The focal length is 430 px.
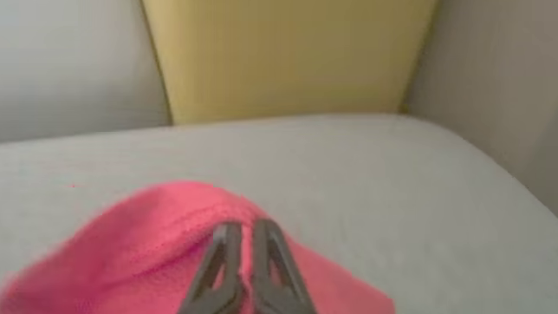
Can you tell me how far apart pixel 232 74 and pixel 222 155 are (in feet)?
0.504

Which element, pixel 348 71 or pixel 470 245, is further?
pixel 348 71

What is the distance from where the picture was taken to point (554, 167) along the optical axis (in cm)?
47.1

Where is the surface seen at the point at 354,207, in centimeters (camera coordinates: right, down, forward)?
(5.6, 3.8, 32.2)

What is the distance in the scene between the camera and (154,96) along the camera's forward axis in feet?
1.866

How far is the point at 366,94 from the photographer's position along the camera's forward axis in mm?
561

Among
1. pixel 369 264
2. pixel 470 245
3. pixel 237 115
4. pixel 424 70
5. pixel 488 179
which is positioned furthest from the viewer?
pixel 424 70

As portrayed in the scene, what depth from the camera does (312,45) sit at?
488 mm

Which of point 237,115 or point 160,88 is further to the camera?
point 160,88

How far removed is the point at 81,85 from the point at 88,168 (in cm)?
22.6

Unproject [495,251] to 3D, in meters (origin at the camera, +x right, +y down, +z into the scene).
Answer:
(0.152, 0.068, 0.309)

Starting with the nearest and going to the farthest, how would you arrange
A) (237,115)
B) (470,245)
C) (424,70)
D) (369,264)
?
(369,264) → (470,245) → (237,115) → (424,70)

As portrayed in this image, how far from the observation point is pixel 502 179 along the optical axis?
403 mm

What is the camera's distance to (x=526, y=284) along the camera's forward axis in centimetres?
28.7

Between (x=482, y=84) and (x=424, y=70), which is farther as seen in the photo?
(x=424, y=70)

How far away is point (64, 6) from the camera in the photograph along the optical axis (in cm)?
64.2

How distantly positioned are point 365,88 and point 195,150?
10.66 inches

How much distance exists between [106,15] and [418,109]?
1.567 feet

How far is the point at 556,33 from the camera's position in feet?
1.372

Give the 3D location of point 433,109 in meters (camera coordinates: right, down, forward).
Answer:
(0.194, -0.058, 0.567)

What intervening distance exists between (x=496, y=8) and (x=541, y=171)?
176 millimetres

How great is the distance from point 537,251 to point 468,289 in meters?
0.081

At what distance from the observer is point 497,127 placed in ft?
1.596
